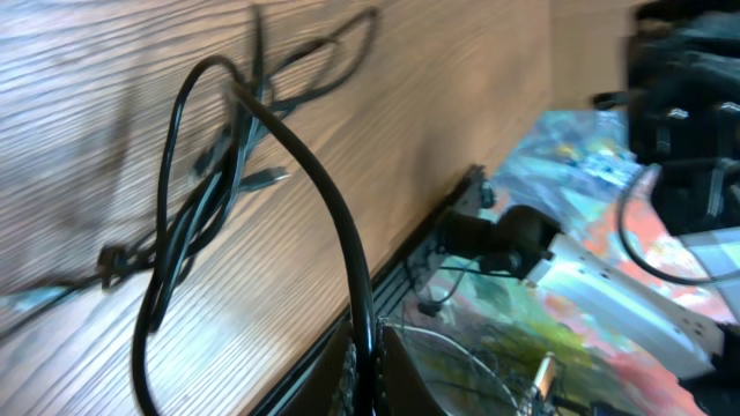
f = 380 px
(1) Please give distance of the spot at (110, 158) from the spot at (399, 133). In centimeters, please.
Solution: 32.1 centimeters
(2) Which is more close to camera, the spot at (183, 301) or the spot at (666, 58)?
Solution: the spot at (666, 58)
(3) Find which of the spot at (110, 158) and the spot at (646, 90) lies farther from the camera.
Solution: the spot at (110, 158)
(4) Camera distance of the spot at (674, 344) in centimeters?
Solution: 41.1 centimeters
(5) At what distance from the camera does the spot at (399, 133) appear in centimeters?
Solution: 48.4 centimeters
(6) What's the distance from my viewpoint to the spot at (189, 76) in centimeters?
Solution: 27.3 centimeters
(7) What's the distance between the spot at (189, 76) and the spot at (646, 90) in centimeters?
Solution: 29.9 centimeters
